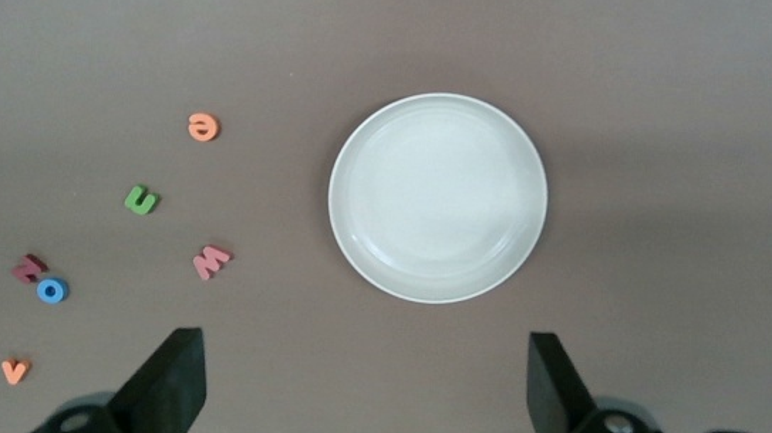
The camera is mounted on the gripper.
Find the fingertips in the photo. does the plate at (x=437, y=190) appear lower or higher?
higher
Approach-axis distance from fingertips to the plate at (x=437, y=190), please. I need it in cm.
35 centimeters
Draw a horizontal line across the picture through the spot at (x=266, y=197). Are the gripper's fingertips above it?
no
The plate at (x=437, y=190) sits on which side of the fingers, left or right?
right
